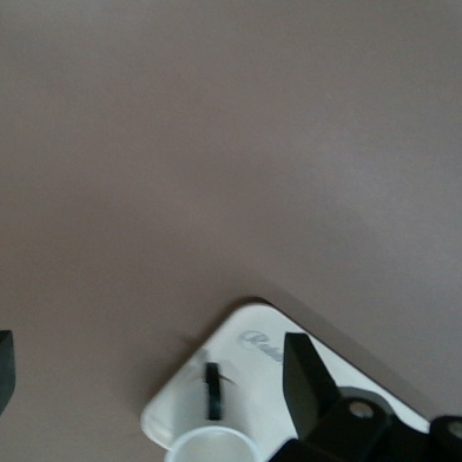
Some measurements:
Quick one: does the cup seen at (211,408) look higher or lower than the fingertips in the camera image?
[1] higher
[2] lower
2

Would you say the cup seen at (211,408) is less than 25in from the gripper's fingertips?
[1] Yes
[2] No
1

